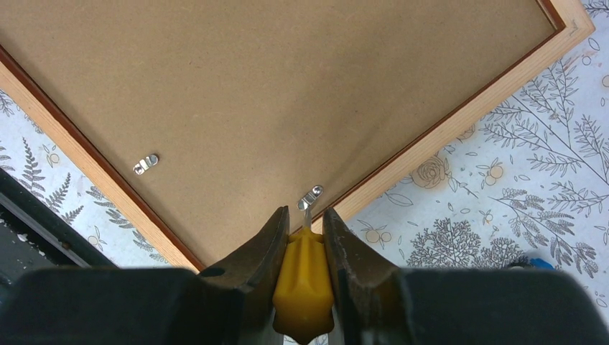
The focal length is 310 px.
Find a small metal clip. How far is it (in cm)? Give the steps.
Location: (149, 162)
Opposite edges: (134, 172), (157, 155)
Apparent span = sqrt((157 - 134)^2 + (172 - 155)^2) = 29 px
True span: about 2.2 cm
Distance = focal length * true span / apparent span = 310 * 2.2 / 29 = 23.5 cm
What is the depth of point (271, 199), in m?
0.240
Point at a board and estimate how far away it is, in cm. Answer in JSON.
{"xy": [282, 96], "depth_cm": 22.3}
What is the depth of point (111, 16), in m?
0.216
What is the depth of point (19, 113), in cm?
24.1
